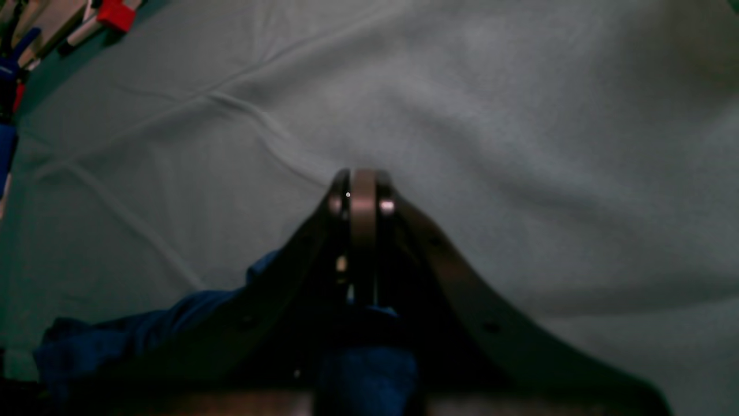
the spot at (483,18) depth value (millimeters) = 213
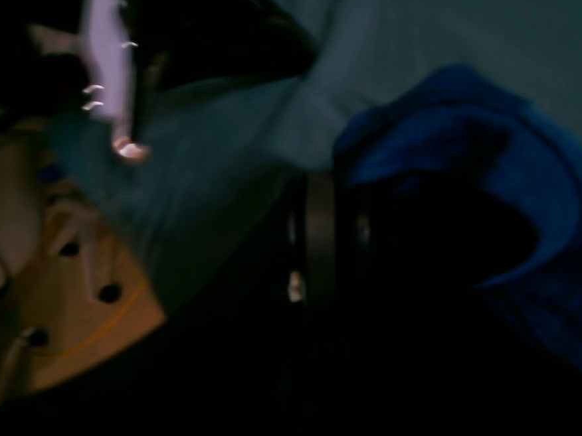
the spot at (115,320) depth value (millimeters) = 1295
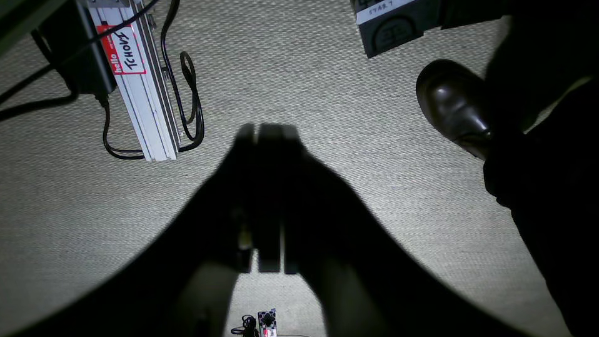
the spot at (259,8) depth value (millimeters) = 630
